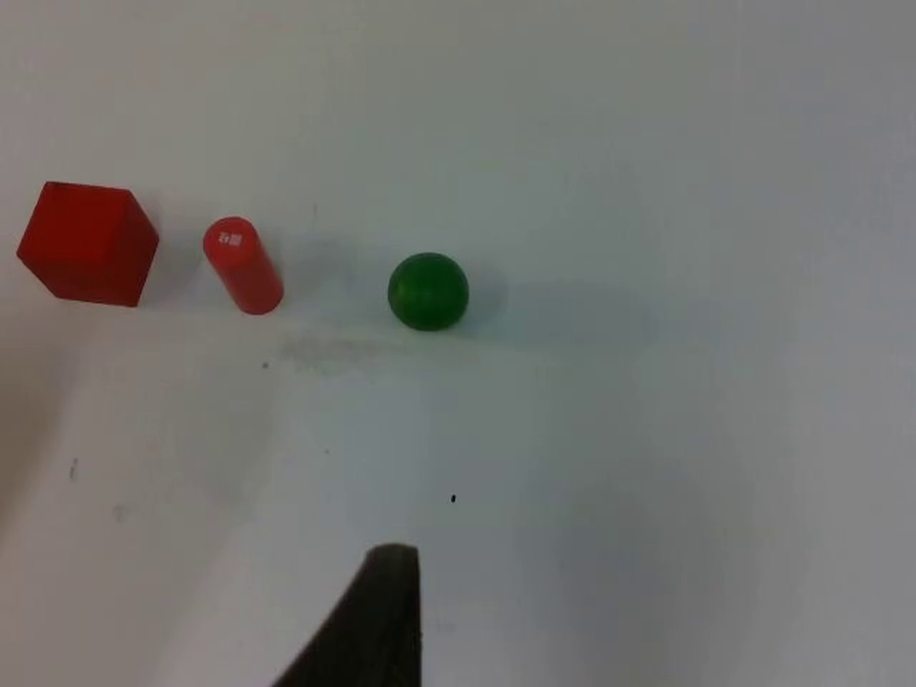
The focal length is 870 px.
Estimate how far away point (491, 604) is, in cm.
42.9
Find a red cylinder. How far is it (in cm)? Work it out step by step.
Position in the image: (234, 249)
Edges: (221, 280), (265, 253)
Span in pixels = √((265 - 221)² + (280 - 253)²) = 52 px
Actual span ≈ 2.7 cm
Distance = focal length · actual span / span in pixels = 870 · 2.7 / 52 = 45.2 cm
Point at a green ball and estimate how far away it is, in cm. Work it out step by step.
Position in the image: (427, 286)
Edges: (388, 291), (468, 291)
Span in pixels = 468 - 388 = 80 px
Actual span ≈ 4.3 cm
Distance = focal length · actual span / span in pixels = 870 · 4.3 / 80 = 46.8 cm
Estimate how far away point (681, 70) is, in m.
0.562
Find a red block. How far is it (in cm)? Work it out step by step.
Position in the image: (90, 242)
Edges: (81, 299), (95, 187)
Span in pixels = √((95 - 81)² + (299 - 187)²) = 113 px
Actual span ≈ 6.5 cm
Distance = focal length · actual span / span in pixels = 870 · 6.5 / 113 = 50.0 cm
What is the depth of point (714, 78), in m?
0.558
